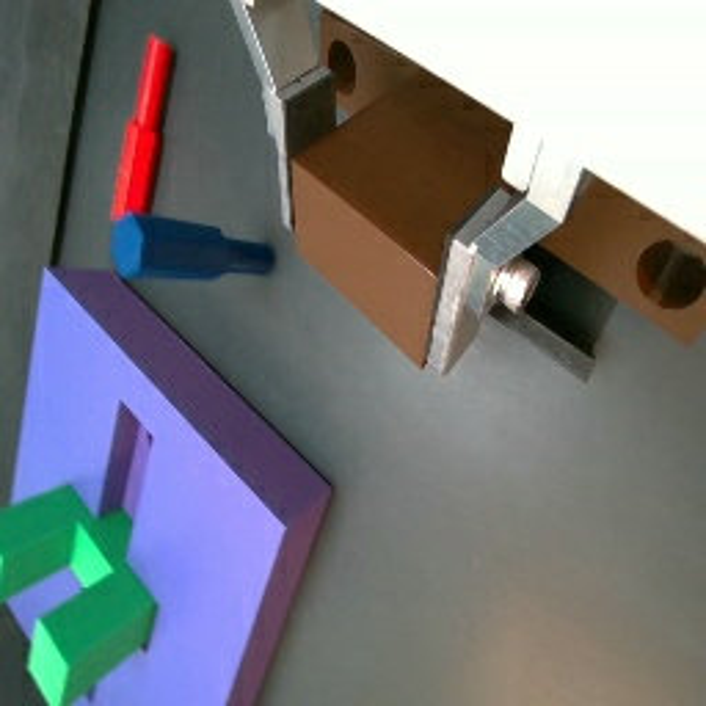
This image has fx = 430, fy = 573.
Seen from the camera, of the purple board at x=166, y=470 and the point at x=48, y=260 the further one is the point at x=48, y=260.
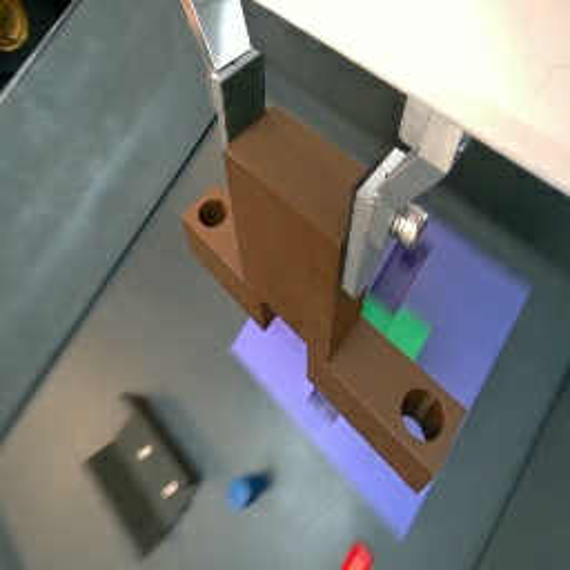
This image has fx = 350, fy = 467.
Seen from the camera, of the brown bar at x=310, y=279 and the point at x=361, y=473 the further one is the point at x=361, y=473.
